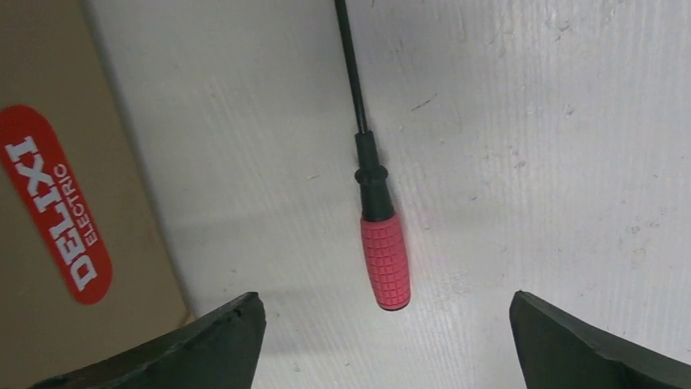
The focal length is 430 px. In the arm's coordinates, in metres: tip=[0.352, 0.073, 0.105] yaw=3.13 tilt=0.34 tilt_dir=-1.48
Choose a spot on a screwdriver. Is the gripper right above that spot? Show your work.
Screwdriver: at (383, 244)
Spot straight below the gripper: (396, 200)
Offset right in the picture ≈ -0.006 m
Offset up in the picture ≈ -0.019 m
Picture right, in the arm's axes = (cos(yaw), sin(yaw)) = (cos(3.13), sin(3.13)) = (-1.000, 0.012)
Picture up, in the arm's axes = (-sin(yaw), cos(yaw)) = (-0.012, -1.000)
Move = offset right × picture right + offset up × picture up = -0.006 × (-1.000, 0.012) + (-0.019) × (-0.012, -1.000) = (0.006, 0.019) m
New position = tip + move = (0.352, 0.073) + (0.006, 0.019) = (0.358, 0.092) m
Distance to move = √(0.006² + 0.019²) = 0.01992 m
Lined up (within 0.02 m)? 0.01992 < 0.02, so yes
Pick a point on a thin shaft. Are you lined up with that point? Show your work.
Thin shaft: at (345, 45)
Spot straight below the gripper: (396, 200)
Offset right in the picture ≈ -0.021 m
Offset up in the picture ≈ 0.071 m
Picture right, in the arm's axes = (cos(yaw), sin(yaw)) = (cos(3.13), sin(3.13)) = (-1.000, 0.012)
Picture up, in the arm's axes = (-sin(yaw), cos(yaw)) = (-0.012, -1.000)
Move = offset right × picture right + offset up × picture up = -0.021 × (-1.000, 0.012) + 0.071 × (-0.012, -1.000) = (0.020, -0.071) m
New position = tip + move = (0.352, 0.073) + (0.020, -0.071) = (0.372, 0.002) m
Distance to move = √(0.020² + (-0.071)²) = 0.074 m
Lined up (within 0.02 m)? 0.074 ≥ 0.02, so no
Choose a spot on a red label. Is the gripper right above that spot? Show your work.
Red label: at (28, 149)
Spot straight below the gripper: (396, 200)
Offset right in the picture ≈ -0.122 m
Offset up in the picture ≈ 0.047 m
Picture right, in the arm's axes = (cos(yaw), sin(yaw)) = (cos(3.13), sin(3.13)) = (-1.000, 0.012)
Picture up, in the arm's axes = (-sin(yaw), cos(yaw)) = (-0.012, -1.000)
Move = offset right × picture right + offset up × picture up = -0.122 × (-1.000, 0.012) + 0.047 × (-0.012, -1.000) = (0.121, -0.048) m
New position = tip + move = (0.352, 0.073) + (0.121, -0.048) = (0.473, 0.025) m
Distance to move = √(0.121² + (-0.048)²) = 0.130 m
Lined up (within 0.02 m)? 0.130 ≥ 0.02, so no
